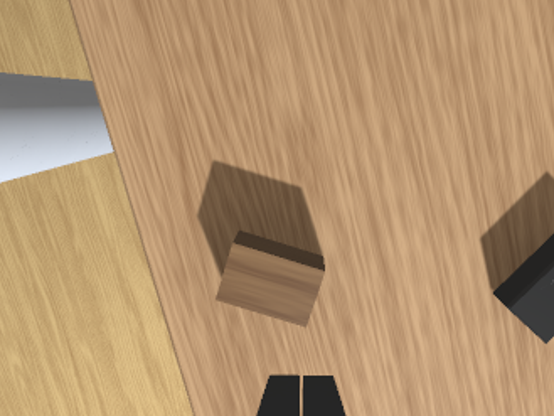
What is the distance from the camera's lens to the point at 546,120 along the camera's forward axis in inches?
9.58

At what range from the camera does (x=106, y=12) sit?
0.24 m

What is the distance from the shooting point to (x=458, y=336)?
0.878 ft

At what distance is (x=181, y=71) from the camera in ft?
0.81

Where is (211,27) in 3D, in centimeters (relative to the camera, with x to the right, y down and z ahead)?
(-3.0, -8.4, 24.3)

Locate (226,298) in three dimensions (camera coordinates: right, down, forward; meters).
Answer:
(-0.023, 0.042, 0.244)

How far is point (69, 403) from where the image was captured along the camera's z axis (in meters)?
1.11

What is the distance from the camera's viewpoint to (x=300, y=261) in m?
0.24

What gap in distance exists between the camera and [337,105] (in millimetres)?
247

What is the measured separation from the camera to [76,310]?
1.06 meters

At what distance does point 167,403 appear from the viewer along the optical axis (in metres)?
1.09

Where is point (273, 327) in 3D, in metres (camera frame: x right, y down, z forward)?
(-0.001, 0.061, 0.272)
